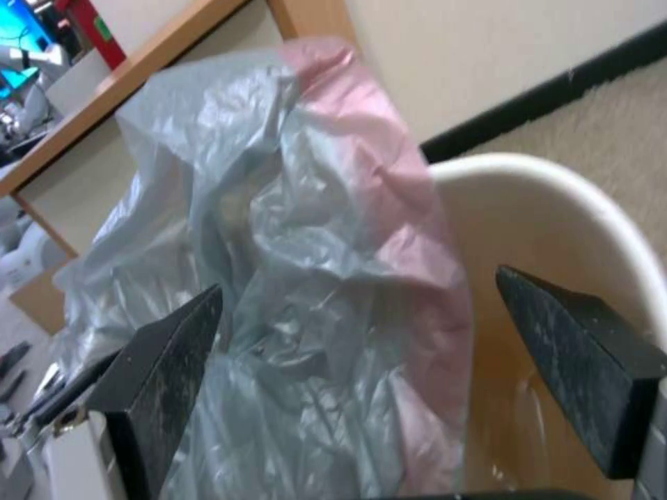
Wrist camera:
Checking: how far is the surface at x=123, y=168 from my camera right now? Somewhere near 37.9 centimetres.
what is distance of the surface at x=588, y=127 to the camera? The camera is 62.5 centimetres from the surface at x=588, y=127.
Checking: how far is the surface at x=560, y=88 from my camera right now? 66.2 centimetres from the camera.
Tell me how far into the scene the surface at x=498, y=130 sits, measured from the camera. Its depth is about 71.4 centimetres.
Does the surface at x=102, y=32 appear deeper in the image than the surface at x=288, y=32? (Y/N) Y
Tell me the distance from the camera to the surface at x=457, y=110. Roughly 69.9 centimetres from the viewpoint.
